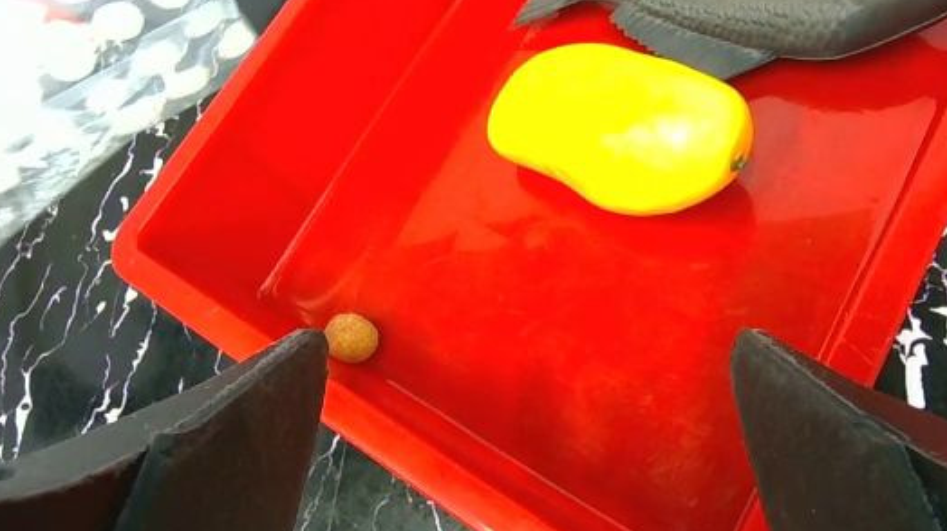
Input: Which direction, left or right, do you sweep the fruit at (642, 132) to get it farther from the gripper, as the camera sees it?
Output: right
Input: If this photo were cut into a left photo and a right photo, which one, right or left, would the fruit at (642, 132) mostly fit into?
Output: right
